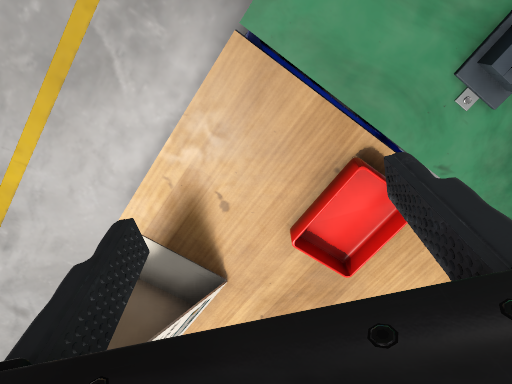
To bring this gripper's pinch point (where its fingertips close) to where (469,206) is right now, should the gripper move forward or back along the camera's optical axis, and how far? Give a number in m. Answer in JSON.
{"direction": "back", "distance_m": 0.055}

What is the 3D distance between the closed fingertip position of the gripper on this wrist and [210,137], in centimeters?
34.7

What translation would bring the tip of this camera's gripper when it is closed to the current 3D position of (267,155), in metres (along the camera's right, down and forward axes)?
(0.015, -0.059, 0.343)

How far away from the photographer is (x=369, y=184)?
0.514 meters

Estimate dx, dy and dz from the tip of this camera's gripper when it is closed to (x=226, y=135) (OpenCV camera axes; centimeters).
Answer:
(-4.3, -8.6, 32.9)

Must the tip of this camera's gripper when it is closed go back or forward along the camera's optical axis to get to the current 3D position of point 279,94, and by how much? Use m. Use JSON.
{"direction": "forward", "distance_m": 0.304}

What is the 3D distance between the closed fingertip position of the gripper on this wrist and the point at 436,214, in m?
0.073

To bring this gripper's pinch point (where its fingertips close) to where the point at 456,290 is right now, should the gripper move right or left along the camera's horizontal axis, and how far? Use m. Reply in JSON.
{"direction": "right", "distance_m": 0.033}

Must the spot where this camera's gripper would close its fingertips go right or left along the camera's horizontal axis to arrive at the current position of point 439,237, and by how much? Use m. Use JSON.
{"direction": "right", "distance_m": 0.054}

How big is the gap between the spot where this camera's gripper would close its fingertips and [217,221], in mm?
400

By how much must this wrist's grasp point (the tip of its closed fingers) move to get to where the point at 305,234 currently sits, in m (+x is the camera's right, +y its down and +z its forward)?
(0.078, 0.062, 0.401)

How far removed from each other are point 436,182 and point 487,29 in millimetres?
432

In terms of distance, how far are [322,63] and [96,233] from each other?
1366 mm

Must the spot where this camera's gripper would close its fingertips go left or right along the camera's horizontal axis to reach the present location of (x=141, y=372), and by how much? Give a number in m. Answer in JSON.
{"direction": "left", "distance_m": 0.022}

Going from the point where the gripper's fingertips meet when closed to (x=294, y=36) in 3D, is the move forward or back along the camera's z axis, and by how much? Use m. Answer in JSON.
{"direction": "forward", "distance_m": 0.273}

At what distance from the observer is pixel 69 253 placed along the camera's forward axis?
1552 millimetres

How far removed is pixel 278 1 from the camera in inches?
16.06

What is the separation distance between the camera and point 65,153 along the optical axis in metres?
1.336

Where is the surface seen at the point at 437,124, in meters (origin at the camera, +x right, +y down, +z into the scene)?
(0.252, -0.094, 0.477)

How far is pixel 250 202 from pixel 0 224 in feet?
4.759
